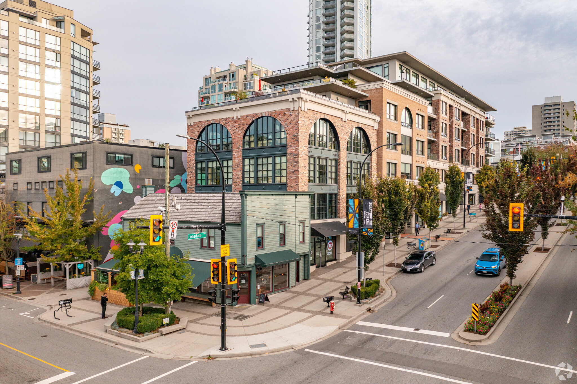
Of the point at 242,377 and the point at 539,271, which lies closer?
the point at 242,377

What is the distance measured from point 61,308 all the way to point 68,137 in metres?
53.3

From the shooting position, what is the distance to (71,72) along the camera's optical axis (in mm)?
70875

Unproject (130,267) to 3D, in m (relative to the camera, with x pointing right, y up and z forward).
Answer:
(-8.74, -4.20, 20.97)

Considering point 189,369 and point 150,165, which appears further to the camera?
point 150,165

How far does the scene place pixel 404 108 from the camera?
5159 cm

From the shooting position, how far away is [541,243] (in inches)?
1630

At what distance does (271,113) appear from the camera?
1519 inches

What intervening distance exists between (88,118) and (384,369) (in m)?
77.2

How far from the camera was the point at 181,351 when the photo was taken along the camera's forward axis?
18.4 metres

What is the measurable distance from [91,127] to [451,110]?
229 ft

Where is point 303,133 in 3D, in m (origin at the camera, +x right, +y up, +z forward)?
(1.41, 5.65, 36.88)

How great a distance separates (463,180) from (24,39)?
239 ft

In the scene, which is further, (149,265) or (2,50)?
(2,50)

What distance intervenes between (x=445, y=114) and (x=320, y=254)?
40406 mm

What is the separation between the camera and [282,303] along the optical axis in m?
26.7

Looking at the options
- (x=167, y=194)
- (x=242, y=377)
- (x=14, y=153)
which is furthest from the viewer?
(x=14, y=153)

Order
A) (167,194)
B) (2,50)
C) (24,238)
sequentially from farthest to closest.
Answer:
(2,50) > (24,238) > (167,194)

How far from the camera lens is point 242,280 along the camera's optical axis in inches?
1051

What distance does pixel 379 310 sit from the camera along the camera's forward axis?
24.8m

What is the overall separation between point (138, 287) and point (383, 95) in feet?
120

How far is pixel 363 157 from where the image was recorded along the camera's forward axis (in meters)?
45.2

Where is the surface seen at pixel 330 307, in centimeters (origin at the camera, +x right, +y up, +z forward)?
(271, -750, 2473)
